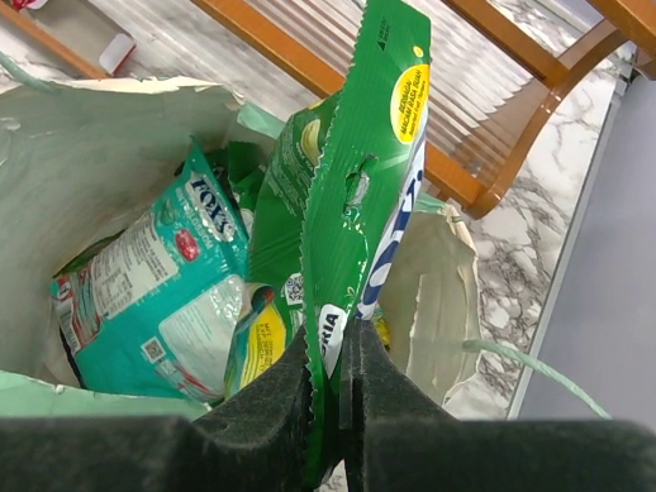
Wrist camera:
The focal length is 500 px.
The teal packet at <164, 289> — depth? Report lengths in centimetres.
It's 28.2 cm away.

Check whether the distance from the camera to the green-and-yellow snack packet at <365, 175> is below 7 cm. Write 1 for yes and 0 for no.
0

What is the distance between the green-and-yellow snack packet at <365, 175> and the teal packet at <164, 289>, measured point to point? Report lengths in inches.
approx 7.3 in

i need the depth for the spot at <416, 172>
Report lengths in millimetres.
It's roughly 148 mm from the lens.

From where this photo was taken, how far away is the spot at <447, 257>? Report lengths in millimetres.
It's 246 mm away.

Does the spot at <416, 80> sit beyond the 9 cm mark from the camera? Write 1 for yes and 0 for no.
1

